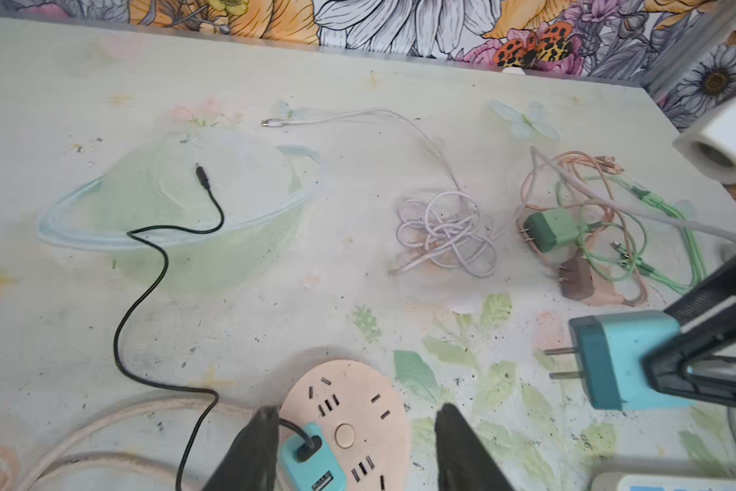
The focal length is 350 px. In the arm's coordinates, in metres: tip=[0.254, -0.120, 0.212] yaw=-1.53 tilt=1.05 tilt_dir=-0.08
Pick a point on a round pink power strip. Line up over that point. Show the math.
Round pink power strip: pixel (344, 398)
Spot straight below the gripper: (313, 450)
Gap right in the image ≈ 0.026 m
Gap up in the image ≈ 0.034 m
Image right, in the arm's axes = (cos(yaw), sin(yaw)) = (cos(-1.53), sin(-1.53)) = (0.041, -0.999)
Image up, in the arm's axes = (-sin(yaw), cos(yaw)) = (0.999, 0.041)
Move = gap right × image right + gap up × image up = 0.026 × (0.041, -0.999) + 0.034 × (0.999, 0.041) = (0.035, -0.025) m
Target = tip + move = (0.254, -0.120) + (0.035, -0.025) = (0.289, -0.145) m
Distance to move = √(0.035² + (-0.025)²) = 0.043 m
Lined up to begin with (within 0.02 m)? 0.043 ≥ 0.02, so no
